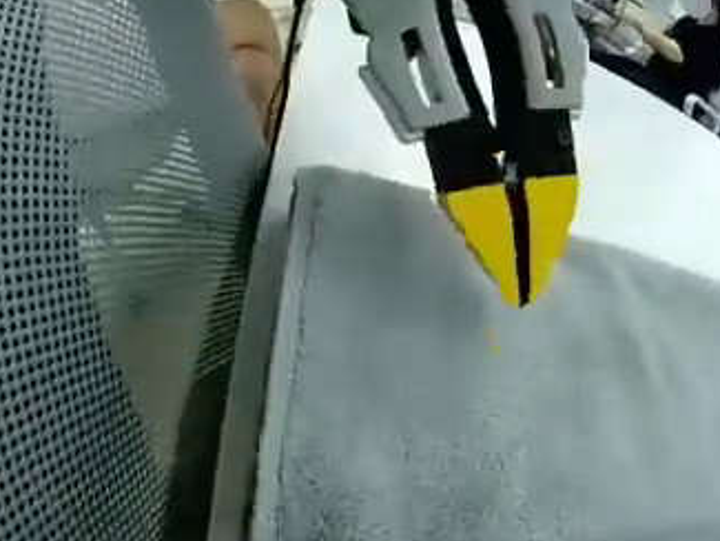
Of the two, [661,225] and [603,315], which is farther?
[661,225]

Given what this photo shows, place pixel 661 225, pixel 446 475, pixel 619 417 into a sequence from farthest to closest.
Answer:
pixel 661 225 → pixel 619 417 → pixel 446 475

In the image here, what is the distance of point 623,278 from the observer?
0.230 meters

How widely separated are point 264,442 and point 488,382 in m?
0.088

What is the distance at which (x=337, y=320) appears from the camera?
6.75 inches

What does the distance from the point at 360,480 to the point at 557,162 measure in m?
0.126

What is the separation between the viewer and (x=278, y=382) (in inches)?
5.90

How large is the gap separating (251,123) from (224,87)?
3.3 cm

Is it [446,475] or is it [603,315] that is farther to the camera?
[603,315]

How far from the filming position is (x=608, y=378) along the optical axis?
0.186 metres

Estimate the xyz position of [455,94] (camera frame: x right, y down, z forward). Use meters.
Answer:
(0.032, -0.059, 0.146)

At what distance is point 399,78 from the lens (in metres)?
0.146

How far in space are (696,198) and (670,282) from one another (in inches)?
10.93

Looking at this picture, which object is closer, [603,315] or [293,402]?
[293,402]

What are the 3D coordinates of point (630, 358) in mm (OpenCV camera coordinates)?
(132, 37, 197)

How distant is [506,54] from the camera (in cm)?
14.8

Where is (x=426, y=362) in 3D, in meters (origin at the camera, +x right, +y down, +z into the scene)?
(0.025, 0.034, 0.171)

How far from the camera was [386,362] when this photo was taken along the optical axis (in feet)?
0.548

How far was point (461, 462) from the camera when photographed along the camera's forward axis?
152 mm

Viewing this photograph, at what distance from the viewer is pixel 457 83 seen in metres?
0.145

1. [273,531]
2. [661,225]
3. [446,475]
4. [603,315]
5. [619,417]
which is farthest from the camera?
[661,225]

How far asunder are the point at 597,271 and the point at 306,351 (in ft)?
0.531

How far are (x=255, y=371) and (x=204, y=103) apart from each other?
122 millimetres
